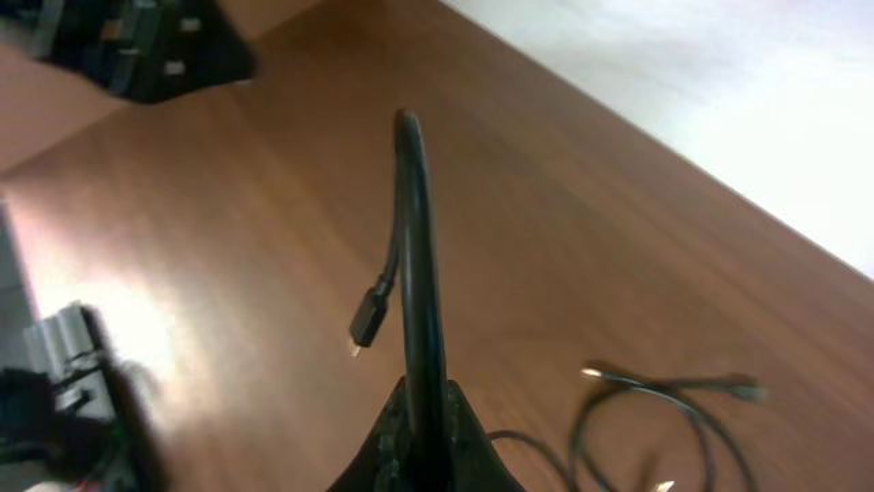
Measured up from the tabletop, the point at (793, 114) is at 130 mm.
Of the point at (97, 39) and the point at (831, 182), the point at (97, 39) is higher.
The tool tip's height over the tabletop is 395 mm.
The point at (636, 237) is 0 mm above the tabletop.
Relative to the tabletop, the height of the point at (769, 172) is 54 mm.
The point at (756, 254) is 0 mm above the tabletop.
